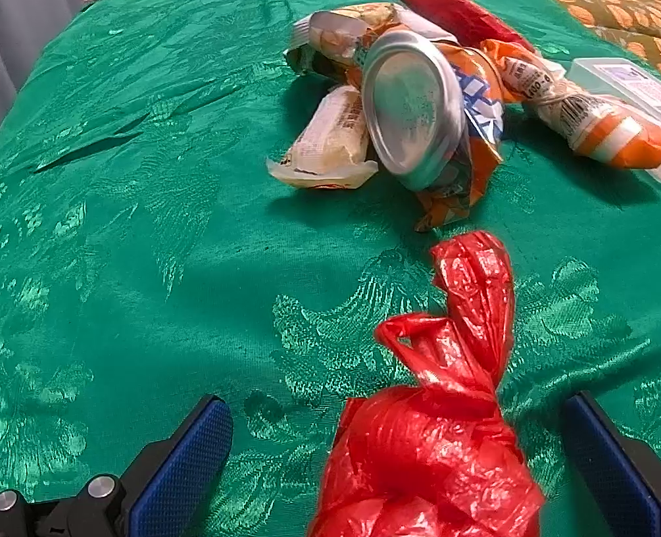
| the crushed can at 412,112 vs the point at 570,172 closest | the crushed can at 412,112 |
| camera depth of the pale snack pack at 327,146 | 0.150 metres |
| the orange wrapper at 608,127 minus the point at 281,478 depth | 0.035 metres |
